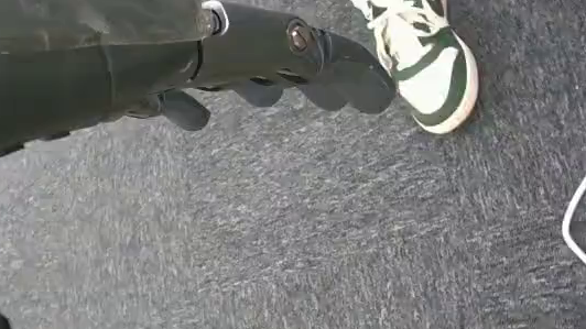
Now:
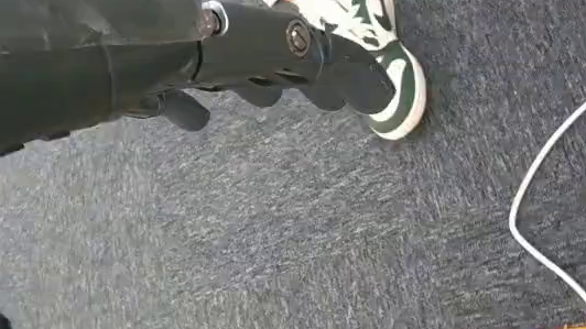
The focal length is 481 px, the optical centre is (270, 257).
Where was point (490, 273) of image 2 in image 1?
[538, 281]
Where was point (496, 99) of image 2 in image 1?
[554, 94]
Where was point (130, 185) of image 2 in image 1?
[160, 170]
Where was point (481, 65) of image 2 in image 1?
[540, 56]
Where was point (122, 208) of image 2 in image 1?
[152, 193]
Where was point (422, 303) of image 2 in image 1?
[461, 308]
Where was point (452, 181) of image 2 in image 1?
[500, 180]
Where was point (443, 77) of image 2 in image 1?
[496, 68]
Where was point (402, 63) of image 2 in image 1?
[454, 51]
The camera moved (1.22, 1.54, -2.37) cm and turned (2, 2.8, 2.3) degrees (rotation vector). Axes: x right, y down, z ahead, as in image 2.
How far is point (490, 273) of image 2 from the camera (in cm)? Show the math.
Match in image 1: (538, 281)
Lens distortion: small
Without the rotation = (538, 281) rotated by (-2, -2.8, -2.3) degrees = (510, 287)
Shift in x = 510 - 490 = 20 px
Pixels from centre = 510 - 270 = 240 px
Depth = (focal length * move right - pixels from centre * move ahead) / shift = (481 * 1.22 - 240 * (-2.37)) / 20 = (586.82 - (-568.8)) / 20 = 1155.62 / 20 = 57.8 cm
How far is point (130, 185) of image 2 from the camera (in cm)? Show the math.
Match in image 1: (160, 170)
Lens distortion: small
Without the rotation = (160, 170) rotated by (-2, -2.8, -2.3) degrees = (133, 191)
Shift in y = 191 - 185 = 6 px, too small to triangulate
Estimated depth ≈ 102.5 cm
